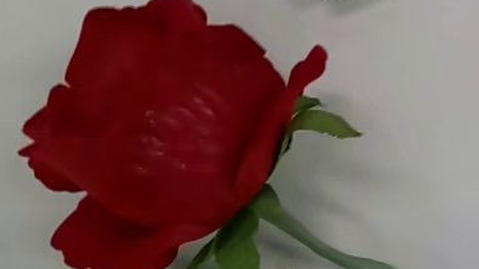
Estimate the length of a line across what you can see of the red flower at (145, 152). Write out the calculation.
Physical size ≈ 6.7 cm
Endpoints: (80, 268), (216, 26)
Apparent size = √((216 - 80)² + (268 - 26)²) = 278 px
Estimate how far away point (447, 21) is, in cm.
17.5
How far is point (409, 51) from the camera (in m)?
0.176
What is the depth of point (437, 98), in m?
0.177
